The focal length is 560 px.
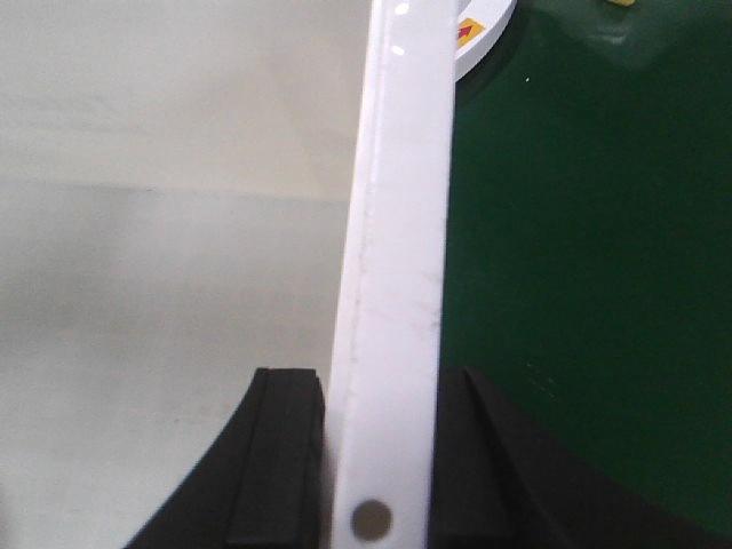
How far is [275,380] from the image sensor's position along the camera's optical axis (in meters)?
0.104

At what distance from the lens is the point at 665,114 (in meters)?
0.579

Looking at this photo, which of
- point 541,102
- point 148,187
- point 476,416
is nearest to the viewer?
point 476,416

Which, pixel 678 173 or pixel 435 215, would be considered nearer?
pixel 435 215

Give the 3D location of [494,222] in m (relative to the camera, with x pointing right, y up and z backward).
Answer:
(0.120, 0.031, -0.523)

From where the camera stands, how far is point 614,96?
1.946 ft

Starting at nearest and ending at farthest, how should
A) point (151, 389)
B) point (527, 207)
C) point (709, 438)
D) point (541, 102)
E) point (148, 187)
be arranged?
1. point (151, 389)
2. point (148, 187)
3. point (709, 438)
4. point (527, 207)
5. point (541, 102)

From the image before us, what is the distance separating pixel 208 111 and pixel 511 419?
228 millimetres

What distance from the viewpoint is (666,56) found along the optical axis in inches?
24.27

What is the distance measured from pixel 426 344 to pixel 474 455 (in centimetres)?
1.9

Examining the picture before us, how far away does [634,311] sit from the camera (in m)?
0.470

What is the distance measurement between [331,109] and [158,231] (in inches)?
6.05

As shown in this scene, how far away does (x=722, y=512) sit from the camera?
0.401 metres

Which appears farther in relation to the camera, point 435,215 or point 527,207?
point 527,207

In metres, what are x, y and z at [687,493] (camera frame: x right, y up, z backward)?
(0.228, -0.168, -0.404)

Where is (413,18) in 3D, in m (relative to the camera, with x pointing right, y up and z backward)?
(0.010, 0.050, -0.119)

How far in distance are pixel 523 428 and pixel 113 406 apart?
28.4 cm

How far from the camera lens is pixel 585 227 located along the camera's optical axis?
51.4cm

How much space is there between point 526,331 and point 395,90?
382 mm

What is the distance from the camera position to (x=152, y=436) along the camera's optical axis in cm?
30.6

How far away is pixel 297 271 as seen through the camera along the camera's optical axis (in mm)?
335

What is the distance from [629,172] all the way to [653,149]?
40mm
